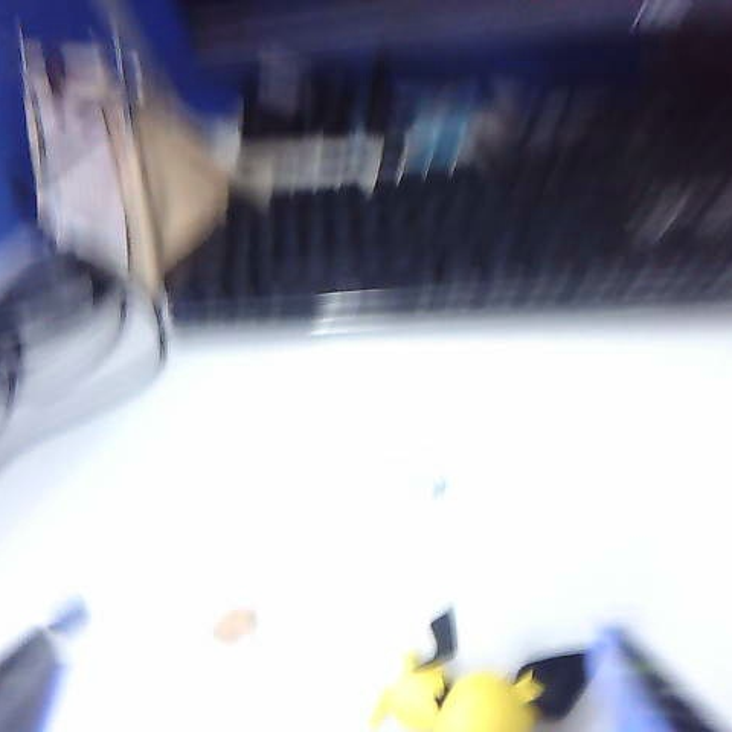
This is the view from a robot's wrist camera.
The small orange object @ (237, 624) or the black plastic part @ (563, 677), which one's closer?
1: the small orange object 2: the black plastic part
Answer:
2
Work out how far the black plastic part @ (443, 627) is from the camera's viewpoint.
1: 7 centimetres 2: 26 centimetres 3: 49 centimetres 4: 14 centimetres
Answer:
2
